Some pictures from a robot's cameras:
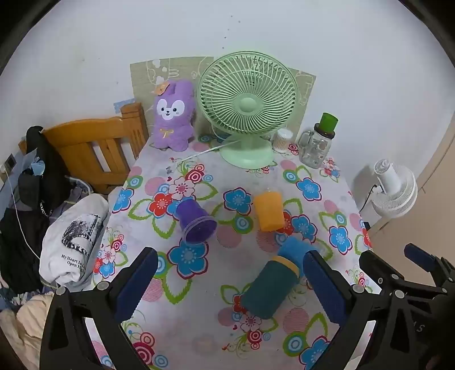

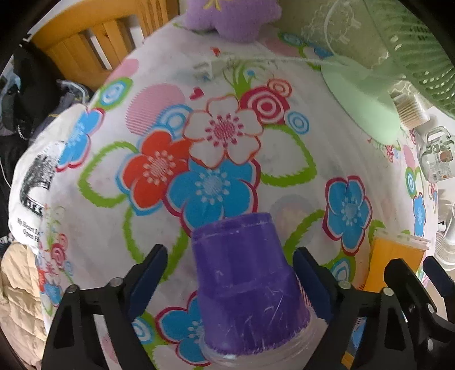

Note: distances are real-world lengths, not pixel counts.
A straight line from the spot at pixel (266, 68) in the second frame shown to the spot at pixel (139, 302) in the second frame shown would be 25.0cm long.
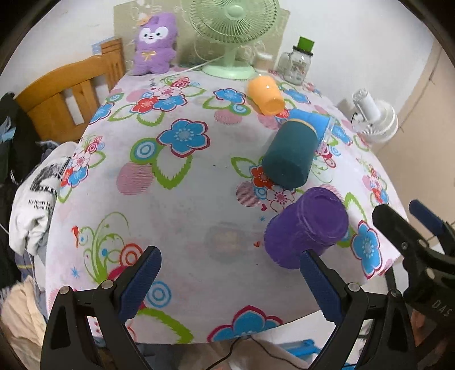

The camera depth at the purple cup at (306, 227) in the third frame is 12.5cm.
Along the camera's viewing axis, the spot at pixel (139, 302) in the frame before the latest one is 6.8cm out.
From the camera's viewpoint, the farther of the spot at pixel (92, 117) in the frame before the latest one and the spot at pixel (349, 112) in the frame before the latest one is the spot at pixel (349, 112) in the frame before the latest one.
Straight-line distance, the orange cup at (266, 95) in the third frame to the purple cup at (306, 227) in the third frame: 28.0cm.
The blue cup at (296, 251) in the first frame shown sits 30.0cm from the camera.
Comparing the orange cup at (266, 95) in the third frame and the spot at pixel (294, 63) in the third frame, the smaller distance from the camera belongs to the orange cup at (266, 95) in the third frame.
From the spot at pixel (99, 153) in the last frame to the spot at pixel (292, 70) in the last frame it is 59.4cm.
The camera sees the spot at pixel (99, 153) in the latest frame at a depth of 22.5cm.
